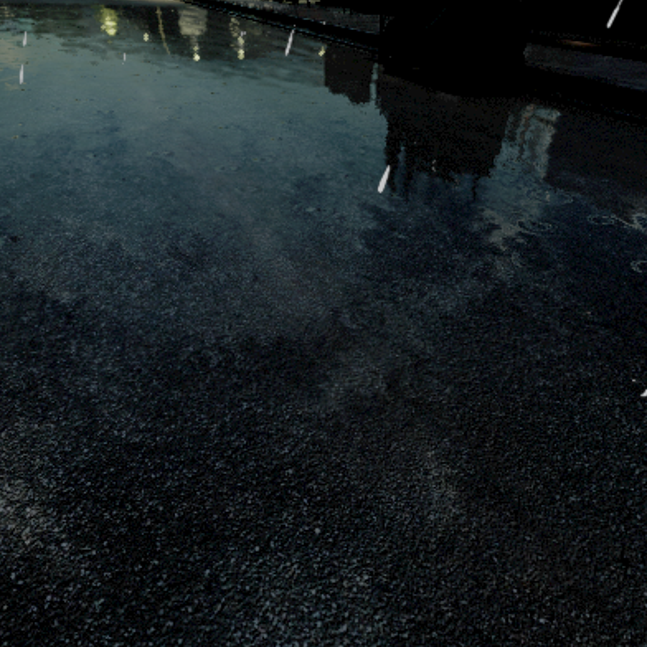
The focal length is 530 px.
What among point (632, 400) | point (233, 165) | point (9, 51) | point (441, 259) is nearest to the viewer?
point (632, 400)

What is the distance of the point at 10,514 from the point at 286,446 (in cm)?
83

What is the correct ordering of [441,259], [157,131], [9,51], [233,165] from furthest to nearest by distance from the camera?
[9,51] → [157,131] → [233,165] → [441,259]

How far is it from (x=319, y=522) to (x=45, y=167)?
407cm

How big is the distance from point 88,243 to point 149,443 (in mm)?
1823

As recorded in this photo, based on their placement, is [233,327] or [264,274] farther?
[264,274]

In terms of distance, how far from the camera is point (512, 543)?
55.5 inches

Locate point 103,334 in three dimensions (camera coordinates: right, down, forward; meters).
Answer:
(-0.95, 0.06, 2.35)

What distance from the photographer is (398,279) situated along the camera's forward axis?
285 centimetres

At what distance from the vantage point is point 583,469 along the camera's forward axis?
1661mm

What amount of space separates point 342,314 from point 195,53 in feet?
33.6

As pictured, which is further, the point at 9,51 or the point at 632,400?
the point at 9,51

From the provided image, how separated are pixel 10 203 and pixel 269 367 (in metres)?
2.60

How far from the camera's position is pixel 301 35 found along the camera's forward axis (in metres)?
15.3

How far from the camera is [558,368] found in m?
2.16

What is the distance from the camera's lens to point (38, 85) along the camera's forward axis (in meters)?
7.62

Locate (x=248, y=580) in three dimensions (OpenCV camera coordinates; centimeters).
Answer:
(-20, 68, 132)

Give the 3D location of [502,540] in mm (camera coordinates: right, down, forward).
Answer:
(515, 625, 1421)

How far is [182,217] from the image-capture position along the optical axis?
3583 millimetres

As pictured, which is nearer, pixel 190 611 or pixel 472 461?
pixel 190 611

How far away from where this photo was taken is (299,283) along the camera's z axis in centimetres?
280

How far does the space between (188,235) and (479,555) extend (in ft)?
8.46

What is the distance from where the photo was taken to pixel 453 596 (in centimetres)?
127
